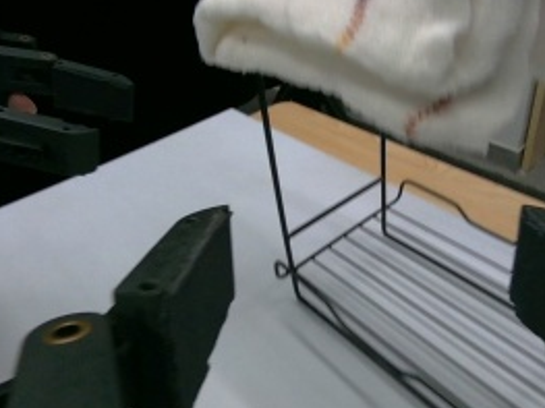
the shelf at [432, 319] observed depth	12.9 inches
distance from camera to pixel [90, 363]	2.4 inches
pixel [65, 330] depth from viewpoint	2.7 inches
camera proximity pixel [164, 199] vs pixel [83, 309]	Pixel [83, 309]
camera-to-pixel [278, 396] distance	11.8 inches
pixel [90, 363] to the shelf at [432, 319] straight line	12.2 inches
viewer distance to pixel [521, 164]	56.2 inches
